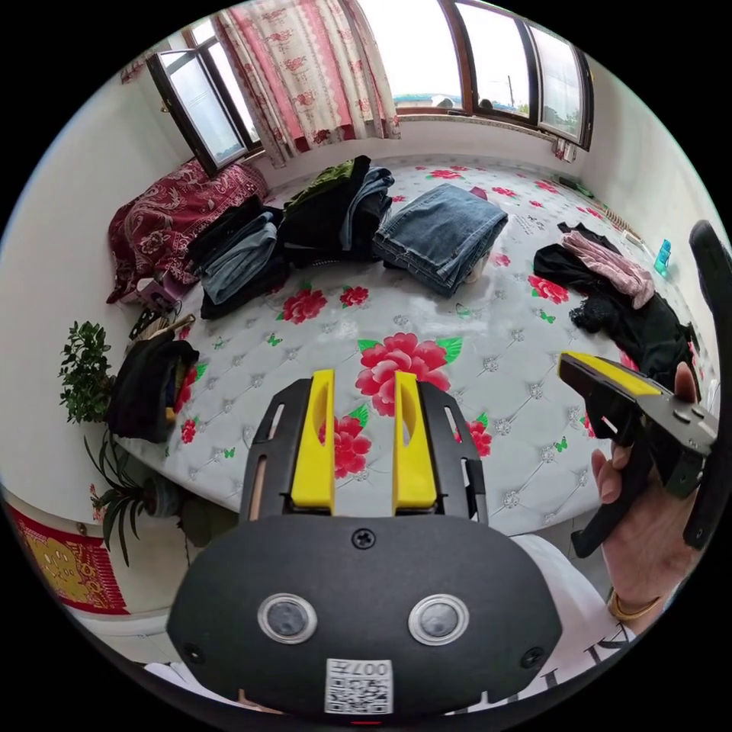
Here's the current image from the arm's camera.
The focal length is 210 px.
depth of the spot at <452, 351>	43.3 centimeters
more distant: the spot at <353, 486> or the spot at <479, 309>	the spot at <479, 309>
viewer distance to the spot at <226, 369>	54.1 centimeters
